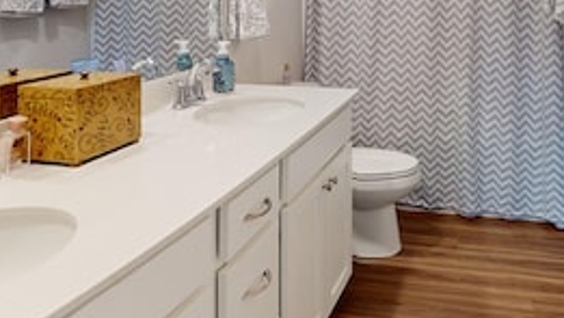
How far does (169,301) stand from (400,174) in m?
1.70

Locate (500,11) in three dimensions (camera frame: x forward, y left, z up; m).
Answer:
(3.02, -1.15, 0.77)

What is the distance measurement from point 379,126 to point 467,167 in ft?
1.77

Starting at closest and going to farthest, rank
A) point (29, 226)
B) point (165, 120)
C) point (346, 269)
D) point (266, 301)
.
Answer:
point (29, 226), point (266, 301), point (165, 120), point (346, 269)

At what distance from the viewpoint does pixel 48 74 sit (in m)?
1.55

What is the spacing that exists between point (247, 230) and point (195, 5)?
1.09 m

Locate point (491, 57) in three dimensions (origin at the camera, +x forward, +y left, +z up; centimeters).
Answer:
(308, -112, 54)

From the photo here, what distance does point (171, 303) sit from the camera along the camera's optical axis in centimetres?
106

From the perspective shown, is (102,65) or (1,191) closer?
(1,191)

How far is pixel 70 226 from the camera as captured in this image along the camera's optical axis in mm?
1094

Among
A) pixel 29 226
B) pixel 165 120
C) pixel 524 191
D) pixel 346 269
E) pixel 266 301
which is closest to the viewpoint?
pixel 29 226

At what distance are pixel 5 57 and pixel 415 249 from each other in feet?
6.48

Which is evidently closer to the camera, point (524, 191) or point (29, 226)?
point (29, 226)

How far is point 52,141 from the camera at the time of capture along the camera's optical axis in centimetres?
138

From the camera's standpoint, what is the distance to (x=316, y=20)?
3.39m

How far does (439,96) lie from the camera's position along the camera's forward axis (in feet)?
10.6

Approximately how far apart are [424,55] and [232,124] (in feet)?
4.97

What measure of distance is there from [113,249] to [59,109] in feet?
1.76

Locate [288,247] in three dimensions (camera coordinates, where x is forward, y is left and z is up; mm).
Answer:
(1637, -27, -230)

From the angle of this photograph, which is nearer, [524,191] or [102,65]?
[102,65]

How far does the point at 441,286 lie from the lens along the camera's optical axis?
8.08 feet

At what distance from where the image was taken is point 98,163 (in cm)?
141

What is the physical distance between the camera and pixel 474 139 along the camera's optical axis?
3185mm
